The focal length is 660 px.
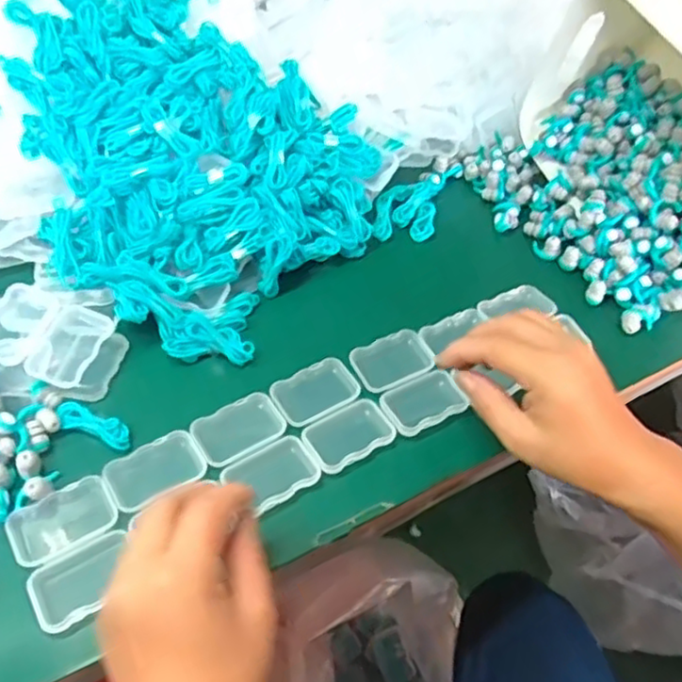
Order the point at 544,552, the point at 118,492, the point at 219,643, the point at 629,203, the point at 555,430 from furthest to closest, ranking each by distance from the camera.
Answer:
the point at 544,552
the point at 629,203
the point at 118,492
the point at 555,430
the point at 219,643

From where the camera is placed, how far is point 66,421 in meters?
0.415

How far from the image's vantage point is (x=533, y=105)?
61.4 cm

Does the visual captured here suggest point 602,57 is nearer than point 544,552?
Yes

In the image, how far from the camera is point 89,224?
485mm

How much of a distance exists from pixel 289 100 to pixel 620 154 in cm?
28.4

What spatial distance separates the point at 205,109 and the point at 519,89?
28.7cm

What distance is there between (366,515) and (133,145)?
0.319m

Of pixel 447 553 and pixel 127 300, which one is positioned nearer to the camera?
pixel 127 300

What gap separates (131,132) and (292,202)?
129 mm

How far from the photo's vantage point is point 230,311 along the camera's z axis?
48.4cm

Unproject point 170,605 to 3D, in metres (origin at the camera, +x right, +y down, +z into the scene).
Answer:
(-0.069, 0.107, 0.268)

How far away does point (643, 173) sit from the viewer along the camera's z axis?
54.1cm

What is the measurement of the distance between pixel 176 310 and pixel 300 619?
28.8cm

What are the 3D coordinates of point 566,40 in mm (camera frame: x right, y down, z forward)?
(193, -257, 568)

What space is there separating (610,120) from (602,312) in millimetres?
175

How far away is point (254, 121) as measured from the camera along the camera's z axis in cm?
52.3

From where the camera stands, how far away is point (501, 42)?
2.122 feet

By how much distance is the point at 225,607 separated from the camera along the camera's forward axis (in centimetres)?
28.5

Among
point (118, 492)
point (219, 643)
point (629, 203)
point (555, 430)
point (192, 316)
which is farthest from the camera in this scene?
point (629, 203)

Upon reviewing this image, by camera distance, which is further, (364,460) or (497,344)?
(364,460)

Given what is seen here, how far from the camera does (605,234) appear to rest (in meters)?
0.535

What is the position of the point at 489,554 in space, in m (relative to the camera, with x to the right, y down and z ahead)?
(0.256, 0.369, 1.147)
